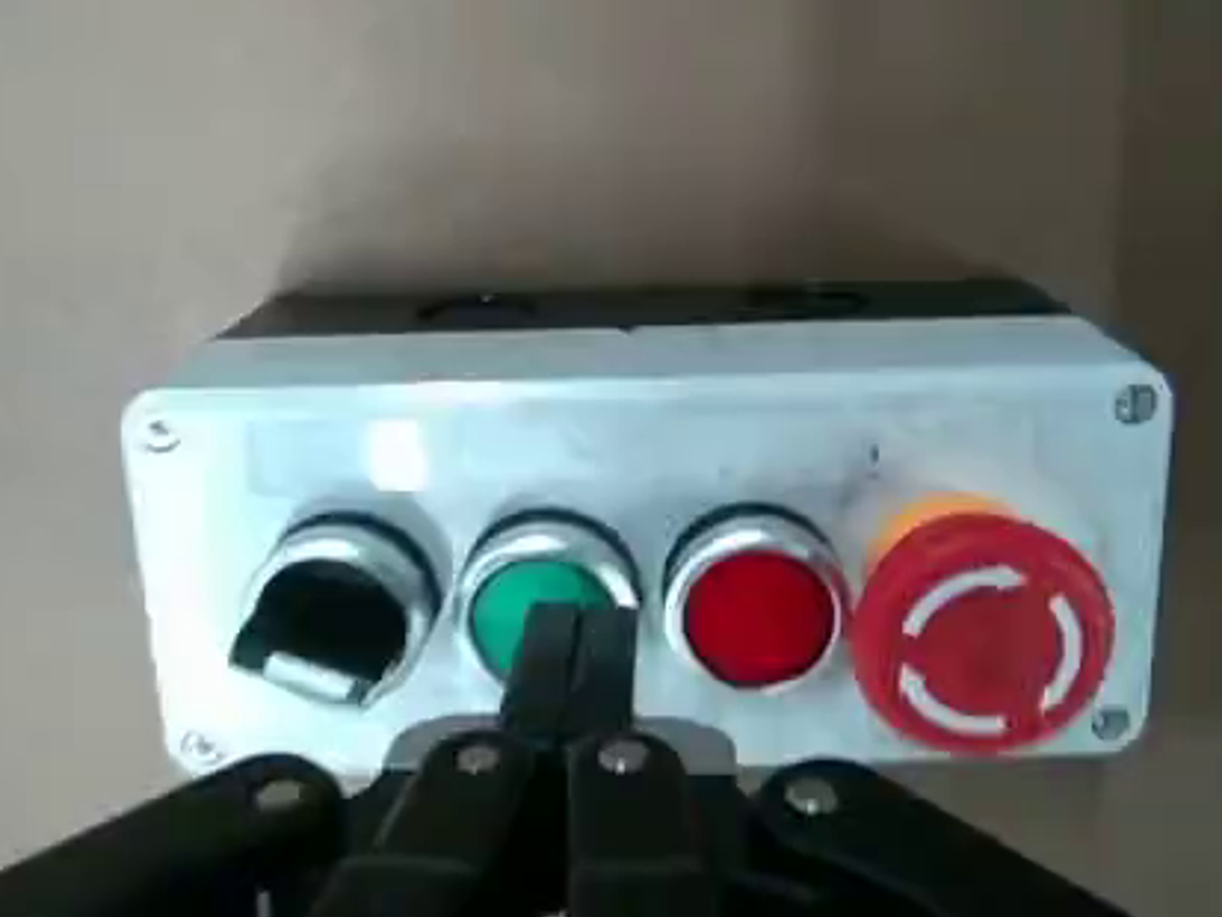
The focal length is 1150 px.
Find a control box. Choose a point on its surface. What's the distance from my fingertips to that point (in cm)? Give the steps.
Where the fingertips would meet: at (586, 667), depth ≈ 15.6 cm
Control box: at (868, 501), depth ≈ 18.4 cm
Forward = object depth - fingertip depth = 18.4 - 15.6 = 2.8 cm
Right of the fingertips ≈ 4.4 cm
Down from the fingertips ≈ -1.7 cm
Straight-line distance = √(forward² + right² + down²) = √(2.8² + 4.4² + (-1.7)²) = 5.5 cm
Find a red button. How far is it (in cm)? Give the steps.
Position in the image: (986, 619)
Edges: (853, 634), (1111, 634)
Span in the image = 1111 - 853 = 258 px
True span ≈ 3.8 cm
Depth = focal length · true span / span in the image = 1150 · 3.8 / 258 = 16.9 cm
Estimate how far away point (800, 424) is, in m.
0.18
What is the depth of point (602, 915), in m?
0.08
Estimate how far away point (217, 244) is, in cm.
24.5
